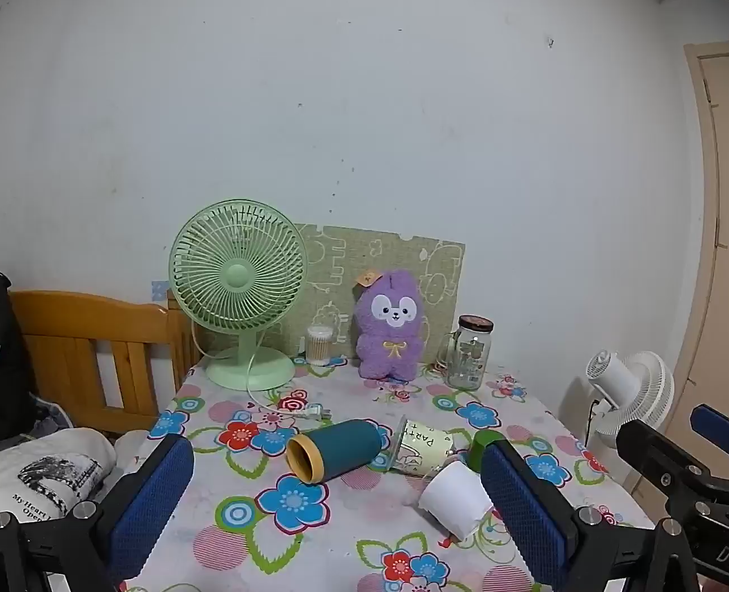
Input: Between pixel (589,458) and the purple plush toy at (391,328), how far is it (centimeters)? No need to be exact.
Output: about 45 centimeters
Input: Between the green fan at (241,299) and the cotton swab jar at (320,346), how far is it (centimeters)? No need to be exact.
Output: about 25 centimeters
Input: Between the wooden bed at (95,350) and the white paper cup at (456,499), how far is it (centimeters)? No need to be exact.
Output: about 83 centimeters
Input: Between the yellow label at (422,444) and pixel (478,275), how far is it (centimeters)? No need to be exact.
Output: about 49 centimeters
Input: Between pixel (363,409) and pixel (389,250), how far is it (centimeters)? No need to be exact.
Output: about 34 centimeters
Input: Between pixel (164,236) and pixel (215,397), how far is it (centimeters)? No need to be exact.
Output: about 37 centimeters
